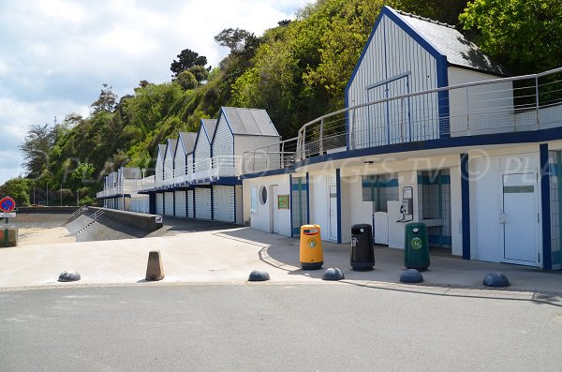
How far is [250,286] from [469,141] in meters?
6.14

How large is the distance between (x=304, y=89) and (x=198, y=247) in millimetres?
22427

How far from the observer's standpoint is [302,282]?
34.0 feet

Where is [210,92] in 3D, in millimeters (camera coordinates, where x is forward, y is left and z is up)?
(74500, 10913, 14454)

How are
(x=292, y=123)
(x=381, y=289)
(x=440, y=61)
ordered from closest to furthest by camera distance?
(x=381, y=289)
(x=440, y=61)
(x=292, y=123)

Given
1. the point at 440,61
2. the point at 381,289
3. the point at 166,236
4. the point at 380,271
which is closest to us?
the point at 381,289

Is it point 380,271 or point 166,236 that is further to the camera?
point 166,236

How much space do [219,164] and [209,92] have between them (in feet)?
160

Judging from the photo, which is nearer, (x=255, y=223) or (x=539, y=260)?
(x=539, y=260)

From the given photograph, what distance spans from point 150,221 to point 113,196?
47351 mm

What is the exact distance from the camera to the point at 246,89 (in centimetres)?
4319

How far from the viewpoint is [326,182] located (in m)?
18.0

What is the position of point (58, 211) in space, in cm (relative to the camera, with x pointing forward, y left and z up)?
(7744, 3568, -406)

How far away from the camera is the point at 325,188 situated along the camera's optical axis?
1800 centimetres

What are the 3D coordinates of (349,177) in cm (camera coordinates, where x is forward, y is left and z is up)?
(1700, -242, 30)

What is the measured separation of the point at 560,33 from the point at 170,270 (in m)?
13.6

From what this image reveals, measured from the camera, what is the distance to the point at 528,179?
11.2m

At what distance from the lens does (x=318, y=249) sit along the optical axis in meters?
11.8

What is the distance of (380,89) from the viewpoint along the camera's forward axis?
54.2ft

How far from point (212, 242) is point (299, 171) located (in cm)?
444

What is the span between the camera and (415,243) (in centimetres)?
1103

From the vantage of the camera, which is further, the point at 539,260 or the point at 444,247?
the point at 444,247

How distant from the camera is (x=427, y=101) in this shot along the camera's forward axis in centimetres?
1429
